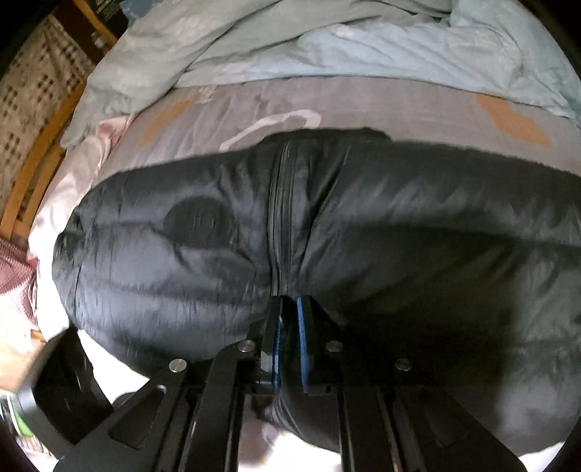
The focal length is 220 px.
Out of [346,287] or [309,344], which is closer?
[309,344]

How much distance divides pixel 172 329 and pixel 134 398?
9.3 centimetres

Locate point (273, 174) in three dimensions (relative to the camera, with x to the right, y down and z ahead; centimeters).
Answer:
(-0.9, -3.7, 11.5)

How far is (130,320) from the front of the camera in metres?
0.135

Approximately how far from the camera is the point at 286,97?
25.3 cm

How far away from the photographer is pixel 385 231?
0.113m

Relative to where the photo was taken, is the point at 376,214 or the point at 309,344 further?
the point at 376,214

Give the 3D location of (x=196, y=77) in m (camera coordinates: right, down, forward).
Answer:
(-0.196, -0.354, 0.342)

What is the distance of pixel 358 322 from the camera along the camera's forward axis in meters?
0.105

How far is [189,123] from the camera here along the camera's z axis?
0.988ft

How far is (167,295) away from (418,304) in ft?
0.492

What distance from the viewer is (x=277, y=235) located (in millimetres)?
119

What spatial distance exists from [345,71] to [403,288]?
293 millimetres

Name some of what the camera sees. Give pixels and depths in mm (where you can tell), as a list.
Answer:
- crumpled pale blue-grey duvet (327, 47)
- grey patterned bedsheet (363, 105): 206 mm

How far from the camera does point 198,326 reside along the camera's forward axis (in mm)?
126

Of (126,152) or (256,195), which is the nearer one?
(256,195)

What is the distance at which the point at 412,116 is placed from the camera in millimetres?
178

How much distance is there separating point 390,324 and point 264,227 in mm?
84
